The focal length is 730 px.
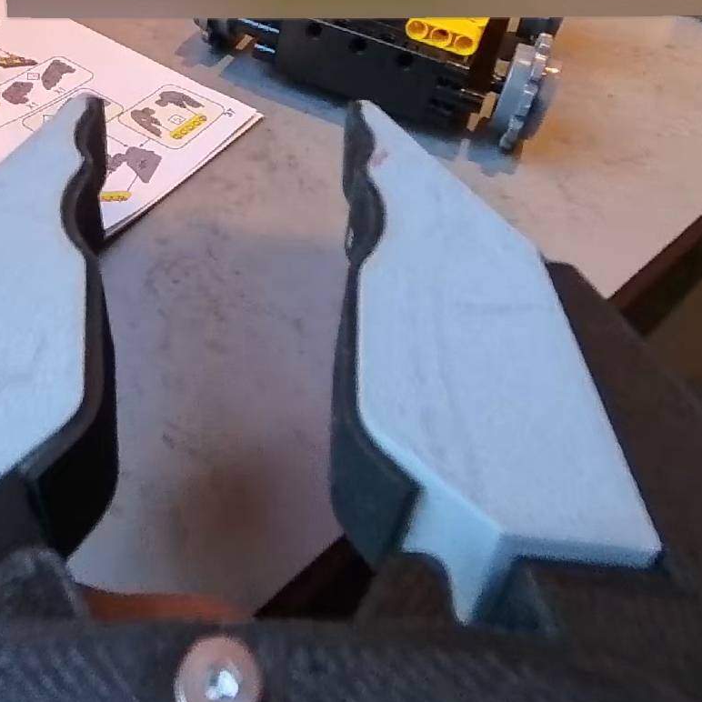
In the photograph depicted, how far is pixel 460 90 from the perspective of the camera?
23.6 cm

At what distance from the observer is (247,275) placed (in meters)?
0.195

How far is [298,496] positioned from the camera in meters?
0.163

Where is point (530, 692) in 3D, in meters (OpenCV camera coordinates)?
(0.011, 0.021, 0.059)

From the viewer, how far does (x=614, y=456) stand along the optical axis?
7.9cm

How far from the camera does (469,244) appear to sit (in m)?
0.098

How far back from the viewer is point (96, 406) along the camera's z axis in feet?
0.241

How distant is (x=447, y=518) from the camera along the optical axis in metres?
0.073

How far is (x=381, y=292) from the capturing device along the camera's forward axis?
0.091 meters

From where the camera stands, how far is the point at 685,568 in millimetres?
72
